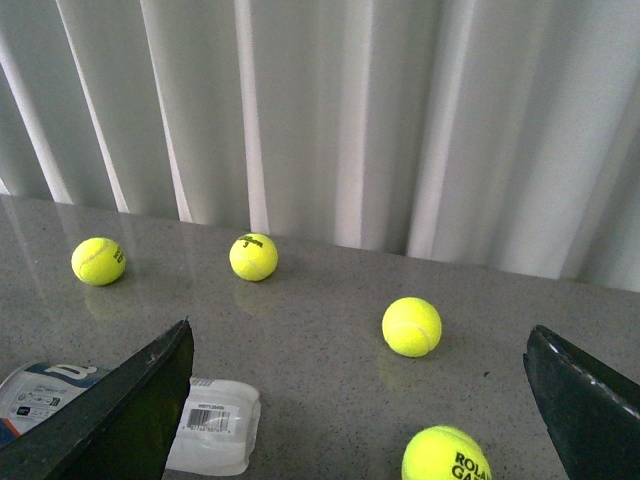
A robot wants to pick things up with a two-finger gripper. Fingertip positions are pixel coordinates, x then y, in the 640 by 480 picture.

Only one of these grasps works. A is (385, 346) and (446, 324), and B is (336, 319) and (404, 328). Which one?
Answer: A

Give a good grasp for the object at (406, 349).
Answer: [[376, 325], [446, 334]]

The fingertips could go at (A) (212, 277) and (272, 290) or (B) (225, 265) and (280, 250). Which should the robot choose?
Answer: B

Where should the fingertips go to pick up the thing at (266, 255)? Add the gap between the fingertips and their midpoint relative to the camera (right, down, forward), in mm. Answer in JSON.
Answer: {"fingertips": [[224, 256], [282, 261]], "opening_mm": 88, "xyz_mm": [-98, 20, 585]}

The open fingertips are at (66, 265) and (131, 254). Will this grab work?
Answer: Yes

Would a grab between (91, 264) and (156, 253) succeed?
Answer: No

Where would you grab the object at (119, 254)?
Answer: [[65, 267], [132, 256]]

